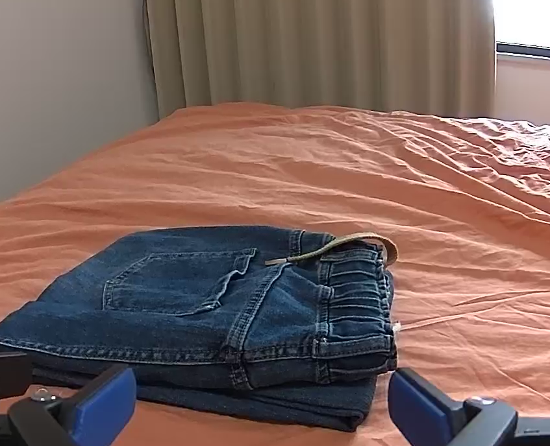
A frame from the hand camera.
- the spot at (466, 49) distance to camera (inches): 63.7
- which farther the spot at (500, 100) vs the spot at (246, 392): spot at (500, 100)
- the spot at (268, 386) depth estimate (inches): 13.3
- closer: the spot at (22, 420) or the spot at (164, 385): spot at (22, 420)
- sensor-to-spot at (313, 359) distance (inches): 13.0
- distance from the spot at (164, 385) to the spot at (268, 386) (inches): 3.1
- est. distance the spot at (313, 359) to the spot at (246, 392) (inches): 2.2
